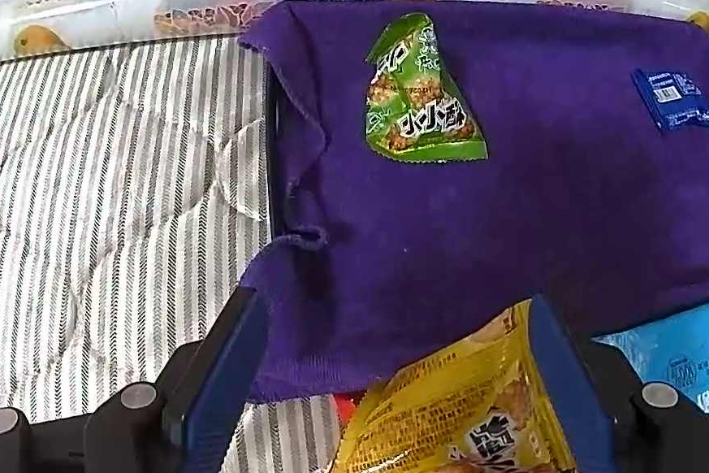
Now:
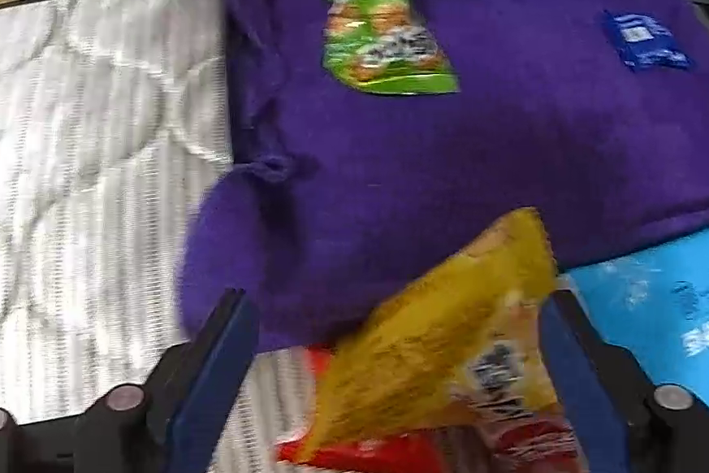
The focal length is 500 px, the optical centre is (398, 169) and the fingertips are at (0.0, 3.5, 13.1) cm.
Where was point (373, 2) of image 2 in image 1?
[408, 76]
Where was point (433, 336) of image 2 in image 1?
[442, 404]
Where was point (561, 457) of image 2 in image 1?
out of view
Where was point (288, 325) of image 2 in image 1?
[319, 378]
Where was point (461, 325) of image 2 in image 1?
[463, 400]
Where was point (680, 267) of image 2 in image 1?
[681, 341]
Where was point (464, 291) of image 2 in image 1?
[466, 374]
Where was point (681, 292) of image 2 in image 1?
[679, 365]
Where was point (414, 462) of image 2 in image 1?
out of view
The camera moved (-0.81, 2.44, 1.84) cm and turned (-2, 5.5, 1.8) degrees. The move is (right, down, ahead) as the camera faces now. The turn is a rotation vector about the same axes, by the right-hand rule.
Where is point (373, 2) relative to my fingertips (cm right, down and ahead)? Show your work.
Same point in image 1: (408, 76)
Lens distortion: too large to triangulate
Estimated depth ≈ 22.9 cm
Right of the camera ≈ -1.2 cm
Down from the camera ≈ -7.9 cm
From the fingertips = (right, down, depth) − fingertips = (-1.2, -7.9, 22.9) − (0.0, 3.5, 13.1) = (-1.2, -11.4, 9.8) cm
Between the fingers? no
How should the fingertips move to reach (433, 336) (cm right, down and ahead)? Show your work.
Same point in image 1: (442, 404)
Lens distortion: too large to triangulate
Estimated depth ≈ 12.8 cm
Right of the camera = (x − centre x) × depth / focal length = (433 − 398) × 12.8 / 500 = 0.9 cm
Down from the camera = (y − centre y) × depth / focal length = (336 − 169) × 12.8 / 500 = 4.3 cm
From the fingertips = (right, down, depth) − fingertips = (0.9, 4.3, 12.8) − (0.0, 3.5, 13.1) = (0.9, 0.8, -0.3) cm
Between the fingers? yes
